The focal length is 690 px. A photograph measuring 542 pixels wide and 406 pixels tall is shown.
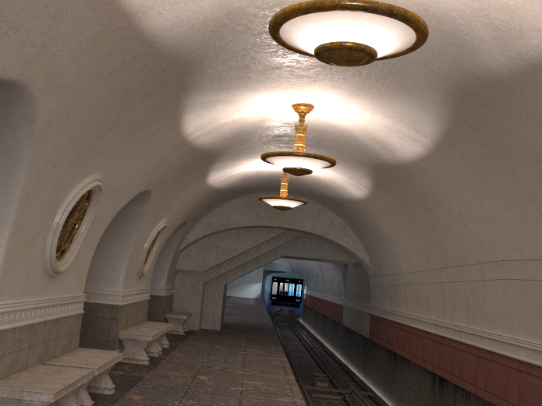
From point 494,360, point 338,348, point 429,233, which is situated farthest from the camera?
point 338,348

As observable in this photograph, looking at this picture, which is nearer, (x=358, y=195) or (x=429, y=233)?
(x=429, y=233)

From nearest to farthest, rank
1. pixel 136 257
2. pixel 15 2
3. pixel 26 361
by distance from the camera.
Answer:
pixel 15 2 < pixel 26 361 < pixel 136 257

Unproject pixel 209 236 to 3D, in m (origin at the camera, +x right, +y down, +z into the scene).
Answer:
(-1.75, 0.95, 19.52)

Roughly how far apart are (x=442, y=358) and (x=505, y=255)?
3.71 m

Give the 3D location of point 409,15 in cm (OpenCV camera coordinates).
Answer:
(80, -109, 404)

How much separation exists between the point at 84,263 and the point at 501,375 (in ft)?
18.5

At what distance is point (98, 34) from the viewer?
5028 mm

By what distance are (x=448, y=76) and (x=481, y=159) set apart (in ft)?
5.16

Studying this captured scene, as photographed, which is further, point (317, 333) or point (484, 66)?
point (317, 333)

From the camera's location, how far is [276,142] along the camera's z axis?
11.8m

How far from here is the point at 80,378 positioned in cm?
694

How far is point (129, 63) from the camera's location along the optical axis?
5.89 metres

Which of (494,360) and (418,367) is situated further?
(418,367)

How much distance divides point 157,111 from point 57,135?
1.83 meters

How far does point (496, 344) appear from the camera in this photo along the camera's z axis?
941cm

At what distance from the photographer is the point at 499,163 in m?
7.63

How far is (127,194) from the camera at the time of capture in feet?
31.5

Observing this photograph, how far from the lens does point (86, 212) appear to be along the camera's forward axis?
8.15 metres

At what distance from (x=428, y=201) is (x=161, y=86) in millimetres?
5419

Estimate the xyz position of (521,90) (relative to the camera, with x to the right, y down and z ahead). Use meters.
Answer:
(2.16, -0.98, 6.07)

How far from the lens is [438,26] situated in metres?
5.83

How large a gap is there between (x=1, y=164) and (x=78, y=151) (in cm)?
103
